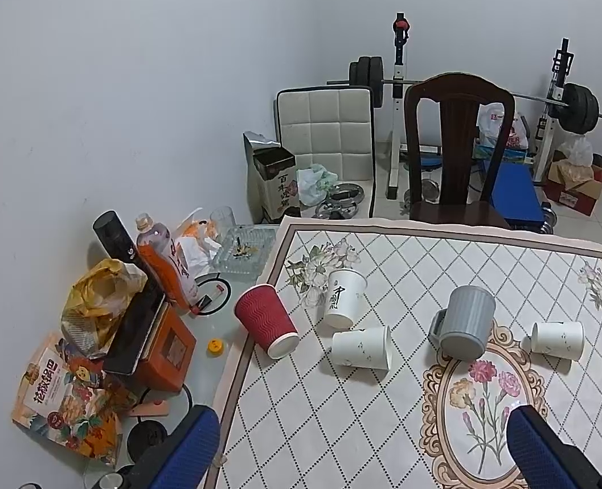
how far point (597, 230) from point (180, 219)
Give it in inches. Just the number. 93.6
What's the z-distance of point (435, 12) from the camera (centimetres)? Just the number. 173.7
